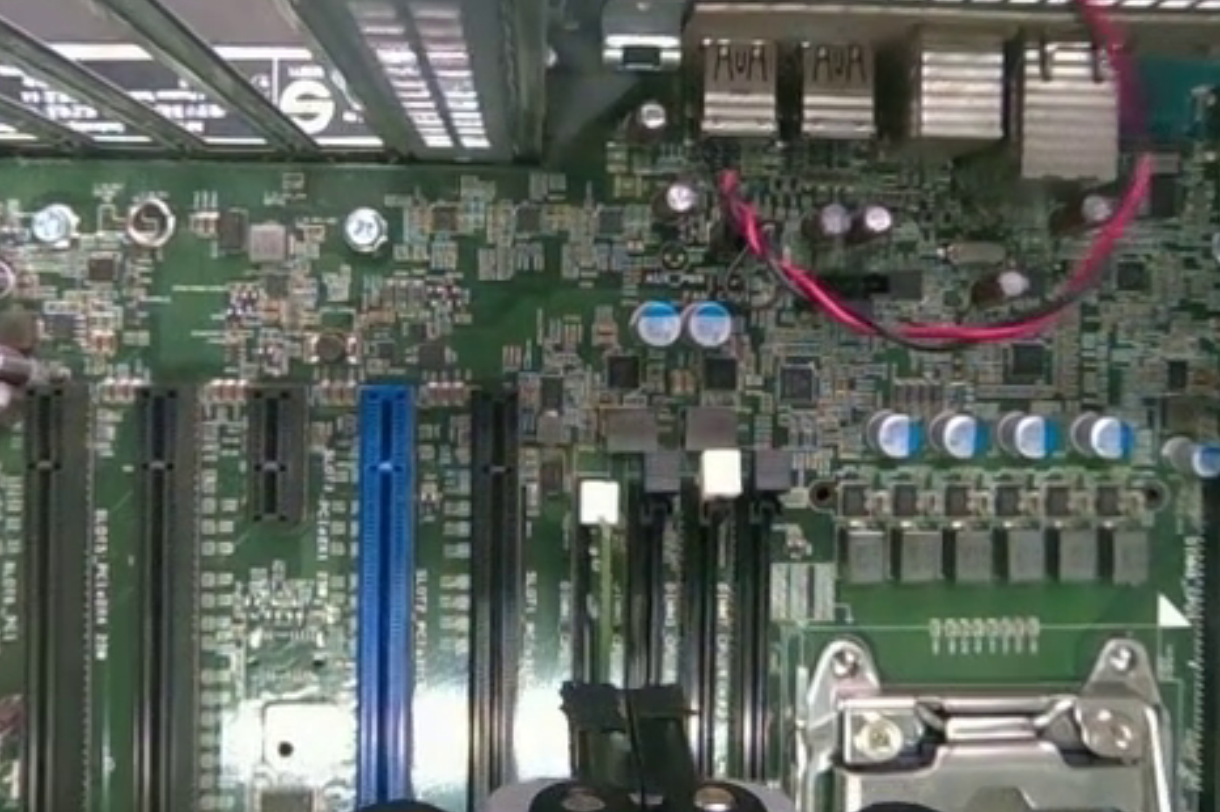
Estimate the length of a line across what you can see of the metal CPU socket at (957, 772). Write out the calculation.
True span ≈ 7.4 cm
Endpoints: (797, 772), (1174, 772)
Span in pixels = 1174 - 797 = 377 px
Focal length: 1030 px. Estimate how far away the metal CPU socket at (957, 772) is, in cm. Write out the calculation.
Depth = focal length × true span / span in pixels = 1030 × 7.4 / 377 = 20.2 cm
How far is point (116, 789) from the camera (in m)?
0.196
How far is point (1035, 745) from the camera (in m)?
0.197
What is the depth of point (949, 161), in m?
0.198
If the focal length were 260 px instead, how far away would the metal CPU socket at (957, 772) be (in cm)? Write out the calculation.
Depth = focal length × true span / span in pixels = 260 × 7.4 / 377 = 5.1 cm
